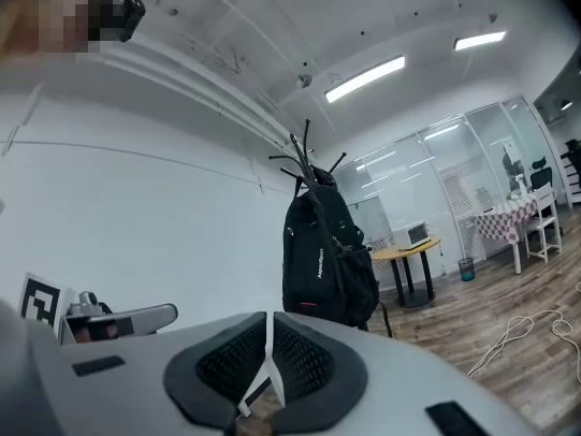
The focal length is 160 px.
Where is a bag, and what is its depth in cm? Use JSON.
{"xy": [329, 279], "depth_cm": 47.4}
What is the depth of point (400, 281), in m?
1.857
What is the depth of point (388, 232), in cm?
269.9
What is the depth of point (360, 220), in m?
3.032
